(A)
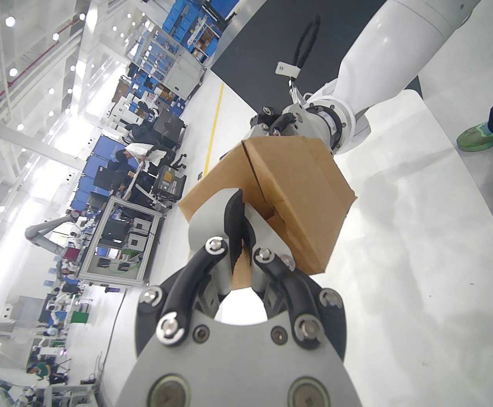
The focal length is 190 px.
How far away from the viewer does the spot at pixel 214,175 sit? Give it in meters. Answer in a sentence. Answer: From the look of it, the spot at pixel 214,175 is 0.126m from the camera.
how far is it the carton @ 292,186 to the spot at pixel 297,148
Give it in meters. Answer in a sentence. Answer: In the real scene, the carton @ 292,186 and the spot at pixel 297,148 are separated by 0.038m, point to point.
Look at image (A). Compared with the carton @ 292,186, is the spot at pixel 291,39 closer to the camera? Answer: no
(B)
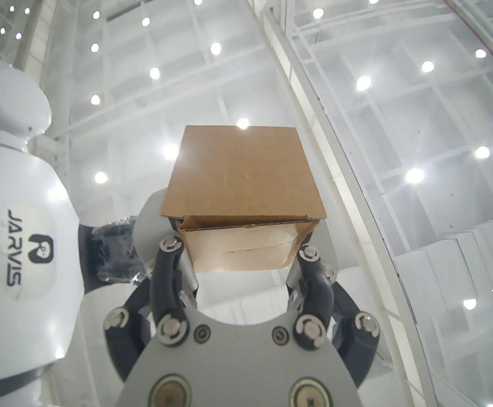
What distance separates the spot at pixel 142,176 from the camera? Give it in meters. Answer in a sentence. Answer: From the look of it, the spot at pixel 142,176 is 6.610m from the camera.
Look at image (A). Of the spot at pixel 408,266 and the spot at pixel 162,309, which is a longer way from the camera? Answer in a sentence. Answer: Of the spot at pixel 408,266 and the spot at pixel 162,309, the more distant from the viewpoint is the spot at pixel 408,266.
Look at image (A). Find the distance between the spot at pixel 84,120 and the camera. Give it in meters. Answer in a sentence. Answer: The z-distance from the camera to the spot at pixel 84,120 is 5.495m.
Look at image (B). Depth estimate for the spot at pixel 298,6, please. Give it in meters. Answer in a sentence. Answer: The distance between the camera and the spot at pixel 298,6 comes out to 6.330m.
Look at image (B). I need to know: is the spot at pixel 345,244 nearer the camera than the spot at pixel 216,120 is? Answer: yes
